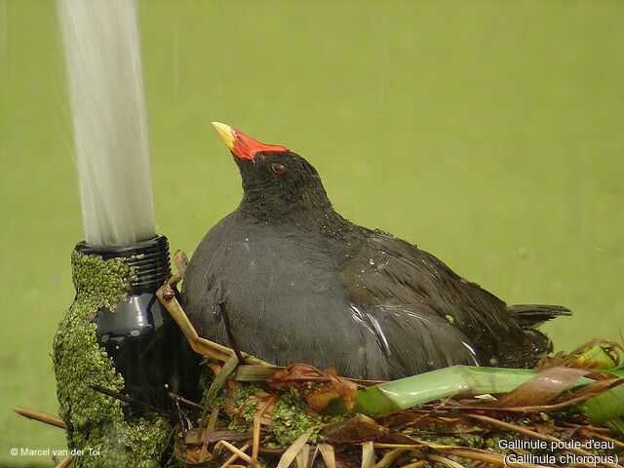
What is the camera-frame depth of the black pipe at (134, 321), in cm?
576.9
